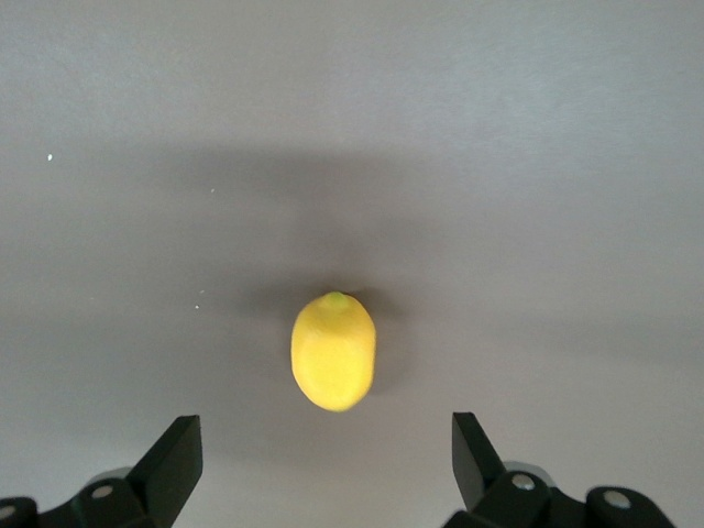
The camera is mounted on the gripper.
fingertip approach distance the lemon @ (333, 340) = 12.1 cm.
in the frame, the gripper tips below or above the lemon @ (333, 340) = Below.
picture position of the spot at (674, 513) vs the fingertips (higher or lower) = Lower.
